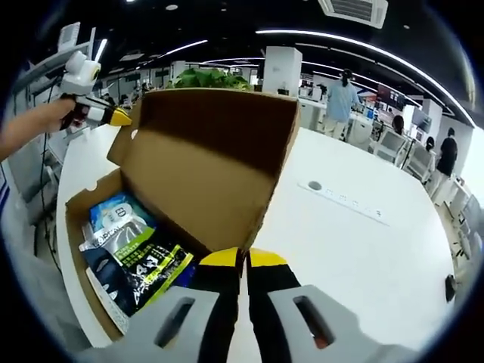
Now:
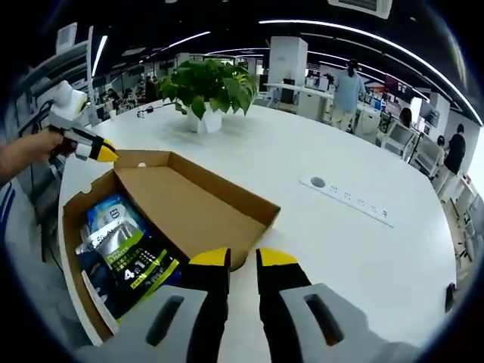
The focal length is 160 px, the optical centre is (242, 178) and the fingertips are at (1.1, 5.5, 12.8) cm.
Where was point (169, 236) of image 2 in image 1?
[182, 226]
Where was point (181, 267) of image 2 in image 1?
[195, 262]
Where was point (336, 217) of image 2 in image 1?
[333, 216]
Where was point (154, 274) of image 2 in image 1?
[169, 268]
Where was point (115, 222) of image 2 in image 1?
[122, 220]
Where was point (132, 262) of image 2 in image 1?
[144, 258]
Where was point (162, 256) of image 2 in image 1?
[175, 251]
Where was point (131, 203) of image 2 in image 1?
[138, 202]
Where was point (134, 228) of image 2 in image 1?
[144, 225]
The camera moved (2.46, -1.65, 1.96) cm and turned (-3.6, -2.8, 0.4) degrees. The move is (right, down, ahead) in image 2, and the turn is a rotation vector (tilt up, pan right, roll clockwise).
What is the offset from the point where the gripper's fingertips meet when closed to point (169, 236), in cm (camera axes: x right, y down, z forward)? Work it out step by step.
Same point in image 1: (182, 226)
Lens distortion: too large to triangulate
Depth ≈ 15.3 cm
Right of the camera ≈ -8.0 cm
Down from the camera ≈ 6.3 cm
From the fingertips = (right, down, depth) - fingertips = (-8.0, 6.3, 15.3) - (1.1, 5.5, 12.8) = (-9.1, 0.8, 2.5) cm
Is that point where the fingertips would close? no
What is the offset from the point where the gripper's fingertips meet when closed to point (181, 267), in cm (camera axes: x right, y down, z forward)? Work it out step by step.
Same point in image 1: (195, 262)
Lens distortion: too large to triangulate
Depth ≈ 15.4 cm
Right of the camera ≈ -7.1 cm
Down from the camera ≈ 10.2 cm
From the fingertips = (right, down, depth) - fingertips = (-7.1, 10.2, 15.4) - (1.1, 5.5, 12.8) = (-8.2, 4.7, 2.6) cm
Is that point where the fingertips would close? no
